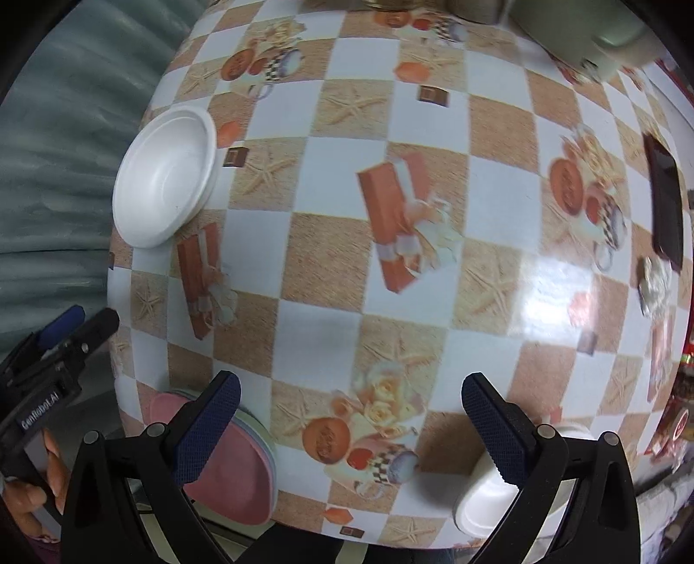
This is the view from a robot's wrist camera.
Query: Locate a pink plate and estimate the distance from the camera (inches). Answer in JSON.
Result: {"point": [234, 469], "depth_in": 7.8}
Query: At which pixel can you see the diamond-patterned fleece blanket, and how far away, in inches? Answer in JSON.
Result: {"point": null, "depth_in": null}
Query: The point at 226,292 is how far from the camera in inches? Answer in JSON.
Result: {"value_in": 8.1}
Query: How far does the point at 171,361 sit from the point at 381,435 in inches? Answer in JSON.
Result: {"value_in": 8.2}
